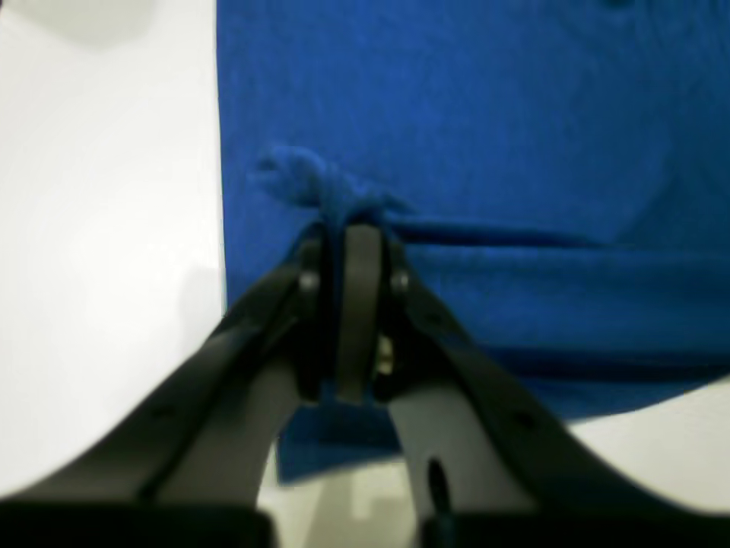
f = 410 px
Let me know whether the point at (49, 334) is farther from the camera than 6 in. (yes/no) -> Yes
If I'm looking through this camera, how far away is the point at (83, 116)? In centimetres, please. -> Maybe 22.8 cm.
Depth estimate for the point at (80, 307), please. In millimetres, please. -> Depth: 206 mm.
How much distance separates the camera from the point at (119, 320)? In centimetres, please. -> Roughly 20.9 cm from the viewpoint.
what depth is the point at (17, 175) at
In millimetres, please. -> I'd say 213 mm.
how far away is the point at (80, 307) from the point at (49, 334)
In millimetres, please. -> roughly 19 mm
